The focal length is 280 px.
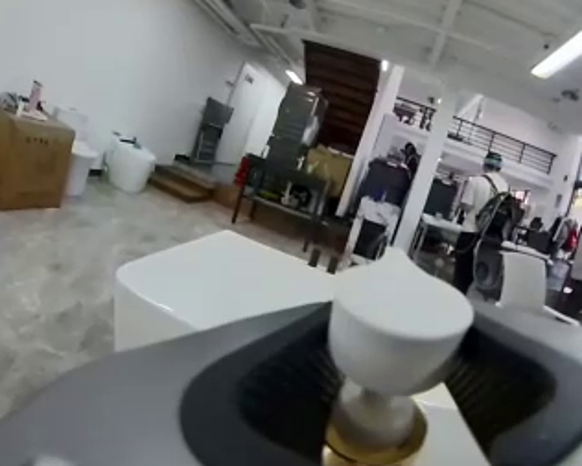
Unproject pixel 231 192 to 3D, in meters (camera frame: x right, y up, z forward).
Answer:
(-0.814, 0.526, 3.870)

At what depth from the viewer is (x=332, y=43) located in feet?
10.209

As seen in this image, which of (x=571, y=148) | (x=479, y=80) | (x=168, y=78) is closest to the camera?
(x=479, y=80)

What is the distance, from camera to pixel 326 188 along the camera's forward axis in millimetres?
3153

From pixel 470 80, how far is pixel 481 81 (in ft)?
0.511

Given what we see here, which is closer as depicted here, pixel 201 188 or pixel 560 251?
pixel 201 188

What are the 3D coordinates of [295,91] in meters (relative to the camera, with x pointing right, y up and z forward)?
(-0.021, 1.923, 3.574)

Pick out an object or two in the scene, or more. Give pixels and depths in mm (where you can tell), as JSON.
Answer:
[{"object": "bathtub", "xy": [223, 277], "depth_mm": 1065}, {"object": "round white cap", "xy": [396, 328]}, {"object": "bottle", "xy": [376, 430]}]

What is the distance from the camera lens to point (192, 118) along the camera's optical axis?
424.3cm

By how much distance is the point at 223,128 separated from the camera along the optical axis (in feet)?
15.932

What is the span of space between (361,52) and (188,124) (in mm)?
2823

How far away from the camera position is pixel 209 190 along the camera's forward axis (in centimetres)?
384.4

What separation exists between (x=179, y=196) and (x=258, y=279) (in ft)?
9.313

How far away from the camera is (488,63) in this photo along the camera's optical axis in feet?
7.490

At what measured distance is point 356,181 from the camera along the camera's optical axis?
3.770 m

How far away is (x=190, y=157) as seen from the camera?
4506 mm

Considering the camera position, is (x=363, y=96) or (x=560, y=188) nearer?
(x=363, y=96)

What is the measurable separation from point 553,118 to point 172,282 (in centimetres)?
431.1
